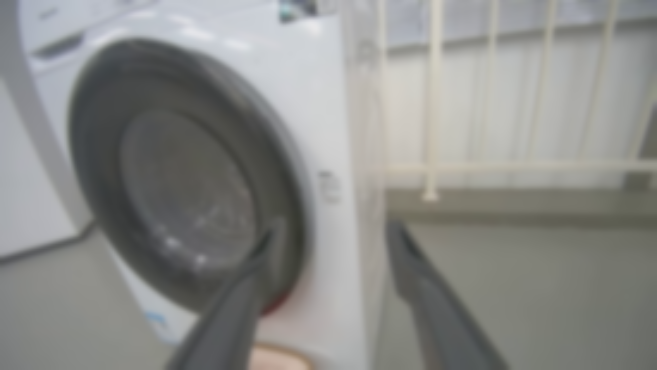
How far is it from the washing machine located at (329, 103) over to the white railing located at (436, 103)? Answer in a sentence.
My estimate is 94.6cm.

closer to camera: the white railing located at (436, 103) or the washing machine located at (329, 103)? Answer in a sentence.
The nearer one is the washing machine.

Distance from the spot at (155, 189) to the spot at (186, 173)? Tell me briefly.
approx 8.6cm

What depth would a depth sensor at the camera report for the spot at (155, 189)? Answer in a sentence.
I'd say 51.0cm.

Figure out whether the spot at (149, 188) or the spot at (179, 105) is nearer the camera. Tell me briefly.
Going with the spot at (179, 105).

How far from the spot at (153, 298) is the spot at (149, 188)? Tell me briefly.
Straight line: 29.1cm.

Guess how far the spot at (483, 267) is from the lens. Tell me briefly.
Approximately 88.3cm.

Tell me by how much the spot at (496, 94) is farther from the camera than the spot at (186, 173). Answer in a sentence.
The gap is 58.6cm.

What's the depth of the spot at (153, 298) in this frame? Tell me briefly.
61.2cm from the camera.

